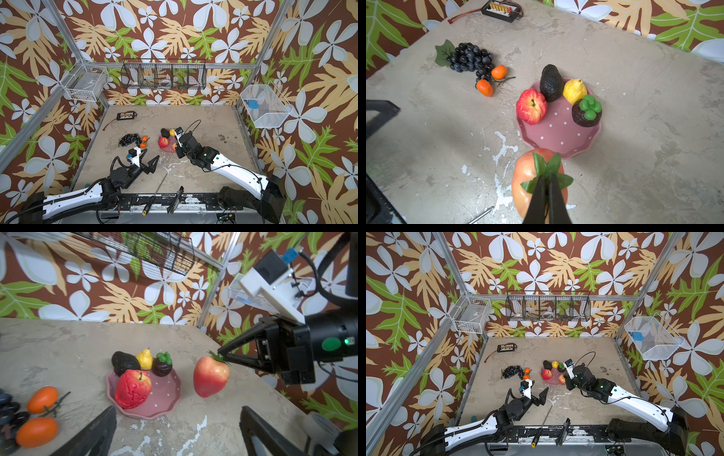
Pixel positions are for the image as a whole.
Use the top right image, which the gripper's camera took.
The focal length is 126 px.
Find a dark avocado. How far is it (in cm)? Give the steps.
Pixel: (551, 83)
Edges: (542, 69), (558, 98)
Size in pixels = √((558 − 542)² + (98 − 69)²) = 33 px
Real size ≈ 7.3 cm
Distance from the camera = focal length × real size / size in pixels = 126 × 7.3 / 33 = 27.9 cm
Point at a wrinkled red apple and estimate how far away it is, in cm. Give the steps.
Pixel: (531, 109)
Edges: (519, 99), (545, 115)
Size in pixels = √((545 − 519)² + (115 − 99)²) = 31 px
Real size ≈ 6.0 cm
Distance from the camera = focal length × real size / size in pixels = 126 × 6.0 / 31 = 24.4 cm
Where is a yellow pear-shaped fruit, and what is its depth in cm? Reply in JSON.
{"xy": [573, 91], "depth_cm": 27.8}
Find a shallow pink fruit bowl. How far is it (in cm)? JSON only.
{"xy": [559, 133], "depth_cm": 28.9}
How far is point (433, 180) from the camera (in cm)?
27.3
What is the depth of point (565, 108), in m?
0.312
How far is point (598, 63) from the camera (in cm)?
37.6
